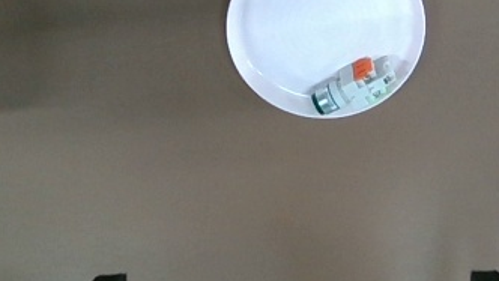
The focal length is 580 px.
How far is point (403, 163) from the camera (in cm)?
63.5
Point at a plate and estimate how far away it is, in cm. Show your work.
Position in the image: (326, 0)
Endpoints: (227, 26), (424, 26)
Apparent span = 424 - 227 = 197 px
True span ≈ 18.4 cm
Depth = focal length · true span / apparent span = 580 · 18.4 / 197 = 54.2 cm
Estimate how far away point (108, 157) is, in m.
0.61
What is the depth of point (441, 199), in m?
0.66
